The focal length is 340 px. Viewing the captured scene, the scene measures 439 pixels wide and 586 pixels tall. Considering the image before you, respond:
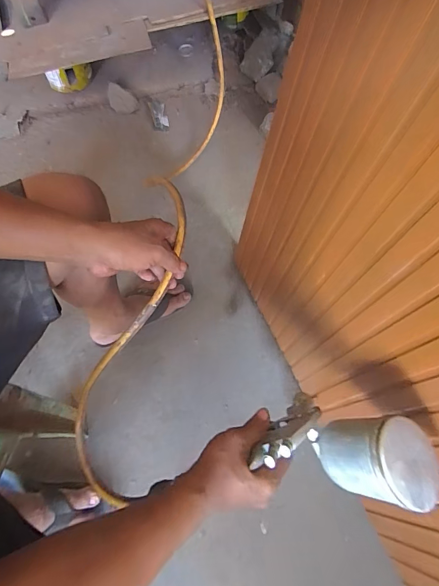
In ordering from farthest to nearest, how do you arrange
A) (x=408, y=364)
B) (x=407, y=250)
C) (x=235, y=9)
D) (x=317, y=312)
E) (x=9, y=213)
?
(x=235, y=9) → (x=317, y=312) → (x=408, y=364) → (x=407, y=250) → (x=9, y=213)

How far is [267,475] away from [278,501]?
14.00 inches

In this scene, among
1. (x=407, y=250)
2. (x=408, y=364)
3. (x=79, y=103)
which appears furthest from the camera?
(x=79, y=103)

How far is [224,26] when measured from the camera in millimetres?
1021

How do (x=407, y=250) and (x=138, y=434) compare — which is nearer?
(x=407, y=250)

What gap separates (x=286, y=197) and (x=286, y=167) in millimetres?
57

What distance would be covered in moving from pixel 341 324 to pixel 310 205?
0.189m

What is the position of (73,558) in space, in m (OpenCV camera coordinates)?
(-0.130, 0.212, 0.349)

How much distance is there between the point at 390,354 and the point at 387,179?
233 mm

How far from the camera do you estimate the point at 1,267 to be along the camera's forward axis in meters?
0.356

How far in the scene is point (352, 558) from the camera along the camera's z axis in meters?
0.755

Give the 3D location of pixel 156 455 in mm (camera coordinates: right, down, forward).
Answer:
(-140, 303, 799)

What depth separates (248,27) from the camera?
40.13 inches

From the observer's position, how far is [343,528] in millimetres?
764

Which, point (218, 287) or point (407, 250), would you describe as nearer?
point (407, 250)

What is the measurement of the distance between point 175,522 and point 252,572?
42.0 cm

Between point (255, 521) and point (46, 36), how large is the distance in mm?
1209

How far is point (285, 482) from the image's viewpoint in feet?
2.595

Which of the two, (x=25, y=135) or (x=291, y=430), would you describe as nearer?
(x=291, y=430)

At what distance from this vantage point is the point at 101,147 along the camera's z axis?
1.022m

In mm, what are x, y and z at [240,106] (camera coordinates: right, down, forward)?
(74, -688, 1088)

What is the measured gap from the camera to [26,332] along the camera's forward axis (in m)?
0.455

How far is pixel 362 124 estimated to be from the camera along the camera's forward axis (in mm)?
353
